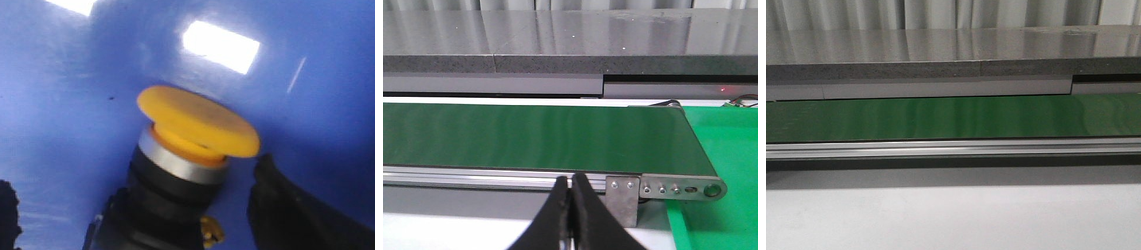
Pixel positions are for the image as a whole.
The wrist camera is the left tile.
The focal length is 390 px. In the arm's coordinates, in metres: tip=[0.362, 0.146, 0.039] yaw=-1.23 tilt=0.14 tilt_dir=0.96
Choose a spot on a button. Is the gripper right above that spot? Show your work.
Button: at (176, 194)
Where the gripper would land: (132, 217)
Offset right in the picture ≈ 0.012 m
Offset up in the picture ≈ 0.011 m
Picture right, in the arm's axes = (cos(yaw), sin(yaw)) = (cos(-1.23), sin(-1.23)) = (0.334, -0.942)
Picture up, in the arm's axes = (-sin(yaw), cos(yaw)) = (0.942, 0.334)
Move = offset right × picture right + offset up × picture up = 0.012 × (0.334, -0.942) + 0.011 × (0.942, 0.334) = (0.014, -0.008) m
Target = tip + move = (0.362, 0.146) + (0.014, -0.008) = (0.376, 0.138) m
Distance to move = √(0.014² + (-0.008)²) = 0.016 m
Lined up (within 0.02 m)? 0.016 < 0.02, so yes
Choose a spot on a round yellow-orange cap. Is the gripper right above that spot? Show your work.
Round yellow-orange cap: at (196, 121)
Where the gripper would land: (132, 217)
Offset right in the picture ≈ 0.017 m
Offset up in the picture ≈ 0.031 m
Picture right, in the arm's axes = (cos(yaw), sin(yaw)) = (cos(-1.23), sin(-1.23)) = (0.334, -0.942)
Picture up, in the arm's axes = (-sin(yaw), cos(yaw)) = (0.942, 0.334)
Move = offset right × picture right + offset up × picture up = 0.017 × (0.334, -0.942) + 0.031 × (0.942, 0.334) = (0.035, -0.006) m
Target = tip + move = (0.362, 0.146) + (0.035, -0.006) = (0.397, 0.140) m
Distance to move = √(0.035² + (-0.006)²) = 0.036 m
Lined up (within 0.02 m)? 0.036 ≥ 0.02, so no
